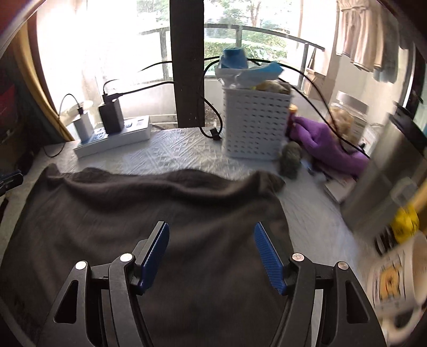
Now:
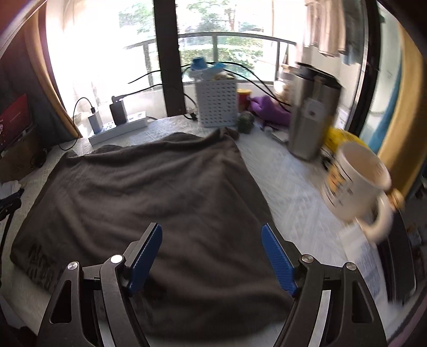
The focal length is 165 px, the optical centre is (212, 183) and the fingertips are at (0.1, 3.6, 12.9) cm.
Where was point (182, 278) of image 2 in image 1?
out of view
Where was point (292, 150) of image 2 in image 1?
[347, 217]
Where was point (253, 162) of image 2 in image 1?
[301, 240]
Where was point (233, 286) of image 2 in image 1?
out of view
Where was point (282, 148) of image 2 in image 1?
[335, 212]
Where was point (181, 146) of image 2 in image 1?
[196, 199]
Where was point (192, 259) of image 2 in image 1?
out of view
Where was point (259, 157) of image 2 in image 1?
[308, 230]
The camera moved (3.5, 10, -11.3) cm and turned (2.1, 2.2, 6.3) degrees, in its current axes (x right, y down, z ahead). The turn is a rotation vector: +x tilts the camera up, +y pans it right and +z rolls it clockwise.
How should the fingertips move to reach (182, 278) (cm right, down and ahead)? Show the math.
In image 1: out of view, so can't triangulate
Depth ≈ 15.0 cm
Right of the camera ≈ -3.2 cm
Down from the camera ≈ 10.1 cm
From the fingertips = (right, down, depth) - fingertips = (-3.2, 10.1, 15.0) - (0.1, 3.6, 12.9) = (-3.3, 6.5, 2.1) cm
Between the fingers? no
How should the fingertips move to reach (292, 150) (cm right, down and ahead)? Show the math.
In image 1: (347, 217)
Lens distortion: too large to triangulate
Depth ≈ 28.0 cm
Right of the camera ≈ 15.1 cm
Down from the camera ≈ -6.2 cm
From the fingertips = (right, down, depth) - fingertips = (15.1, -6.2, 28.0) - (0.1, 3.6, 12.9) = (15.0, -9.8, 15.1) cm
Between the fingers? no
